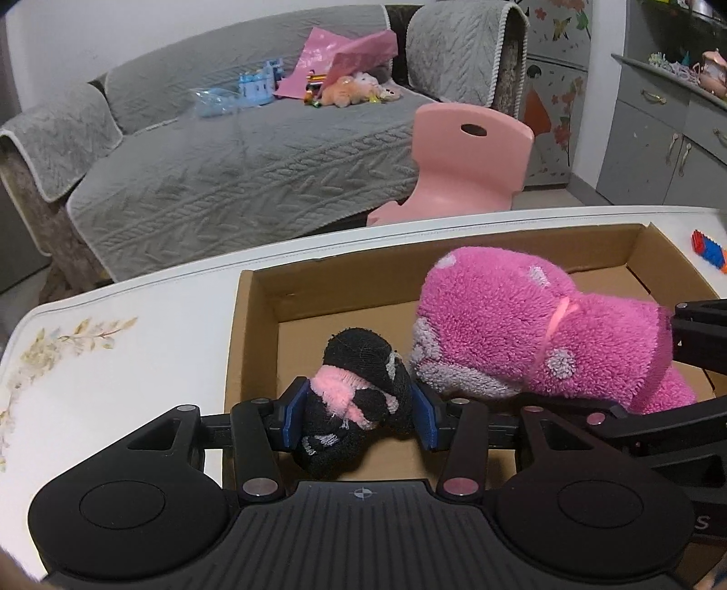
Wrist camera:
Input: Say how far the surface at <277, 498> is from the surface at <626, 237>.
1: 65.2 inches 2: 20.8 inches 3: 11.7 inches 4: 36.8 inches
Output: 3
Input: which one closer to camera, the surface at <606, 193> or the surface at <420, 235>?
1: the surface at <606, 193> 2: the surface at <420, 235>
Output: 2
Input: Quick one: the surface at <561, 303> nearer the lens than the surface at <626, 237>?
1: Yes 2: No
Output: 1
